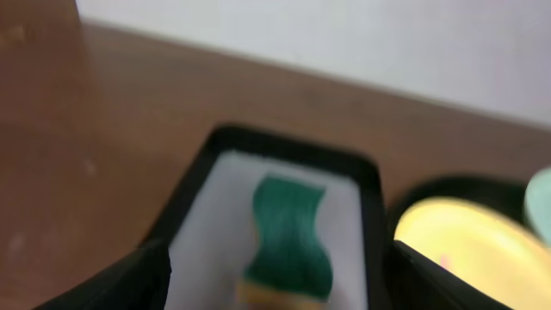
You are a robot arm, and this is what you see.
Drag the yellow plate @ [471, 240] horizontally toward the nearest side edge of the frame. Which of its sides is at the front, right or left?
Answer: right
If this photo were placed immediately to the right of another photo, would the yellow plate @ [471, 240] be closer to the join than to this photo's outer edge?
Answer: no
